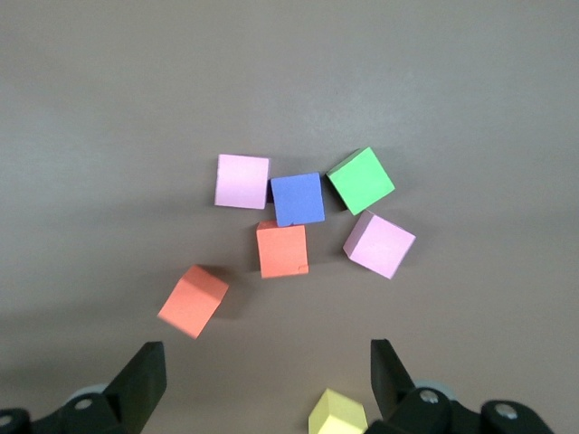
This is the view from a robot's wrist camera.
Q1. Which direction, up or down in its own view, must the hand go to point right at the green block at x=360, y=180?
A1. up

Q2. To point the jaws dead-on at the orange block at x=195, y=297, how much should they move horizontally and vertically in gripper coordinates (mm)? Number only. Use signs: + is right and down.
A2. -108, 73

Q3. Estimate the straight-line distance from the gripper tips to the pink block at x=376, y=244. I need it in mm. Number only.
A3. 291

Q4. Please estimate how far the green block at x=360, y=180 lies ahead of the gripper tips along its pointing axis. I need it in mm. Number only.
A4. 261

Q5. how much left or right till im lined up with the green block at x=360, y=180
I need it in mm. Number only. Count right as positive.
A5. 95

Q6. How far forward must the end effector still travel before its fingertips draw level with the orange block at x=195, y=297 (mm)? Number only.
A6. 273

